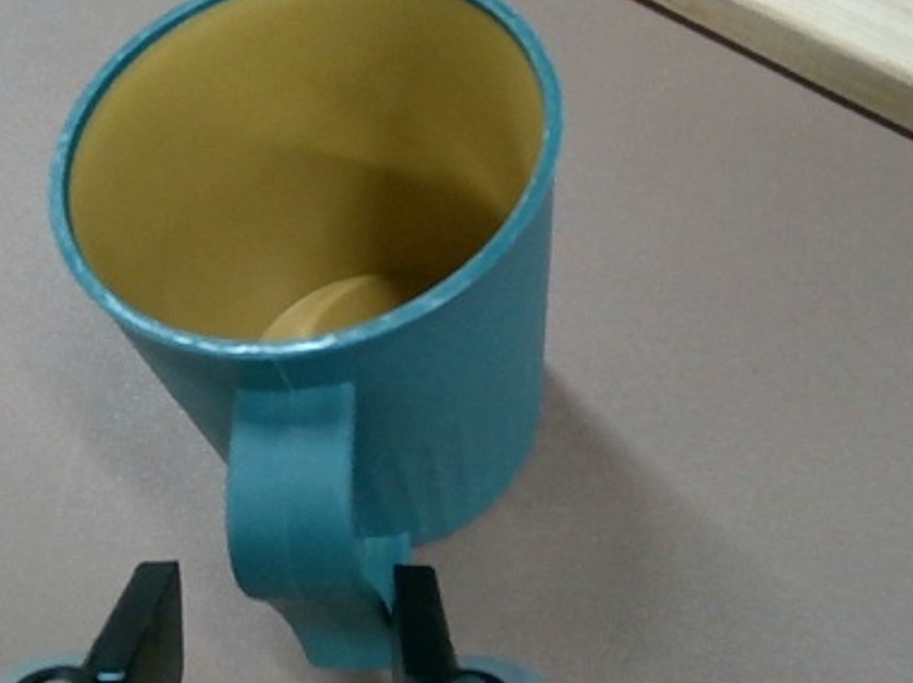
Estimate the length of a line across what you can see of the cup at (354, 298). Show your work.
Physical size ≈ 6.6 cm
Edges: (172, 396), (554, 192)
Size in pixels = √((554 − 172)² + (396 − 192)²) = 433 px
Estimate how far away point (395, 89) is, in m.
0.181
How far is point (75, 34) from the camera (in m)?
0.329
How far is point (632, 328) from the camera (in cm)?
22.6
